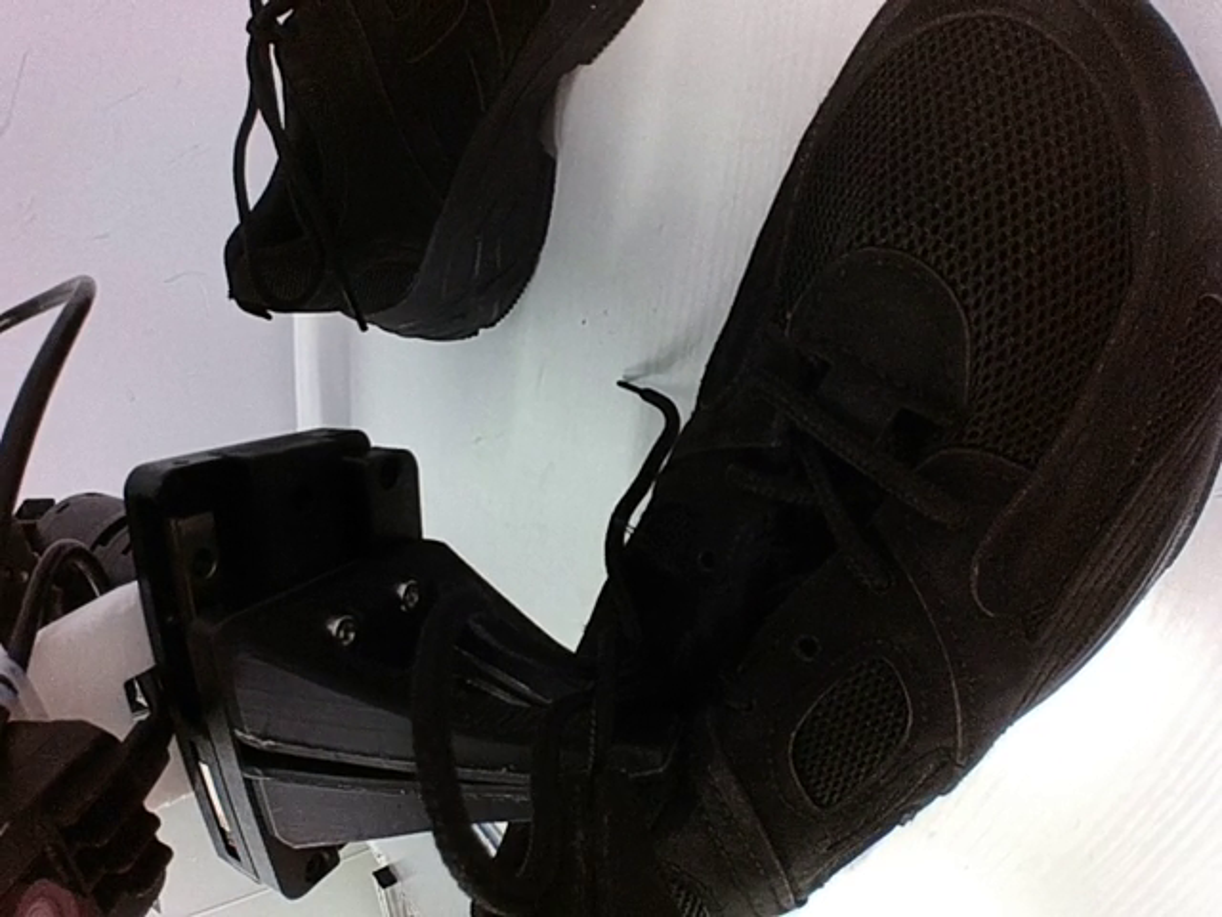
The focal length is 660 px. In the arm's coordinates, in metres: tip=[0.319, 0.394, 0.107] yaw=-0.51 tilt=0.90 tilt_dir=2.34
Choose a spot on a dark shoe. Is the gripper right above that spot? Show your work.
Dark shoe: at (401, 214)
Where the gripper would land: (627, 780)
Error right in the image ≈ -0.156 m
Error up in the image ≈ 0.106 m
Image right, in the arm's axes = (cos(yaw), sin(yaw)) = (cos(-0.51), sin(-0.51)) = (0.873, -0.488)
Image up, in the arm's axes = (-sin(yaw), cos(yaw)) = (0.488, 0.873)
Move = error right · image right + error up · image up = -0.156 · (0.873, -0.488) + 0.106 · (0.488, 0.873) = (-0.084, 0.169) m
Goal = tip + move = (0.319, 0.394) + (-0.084, 0.169) = (0.235, 0.563) m
Distance to move = √((-0.084)² + 0.169²) = 0.189 m
Lined up (within 0.02 m)? 0.189 ≥ 0.02, so no
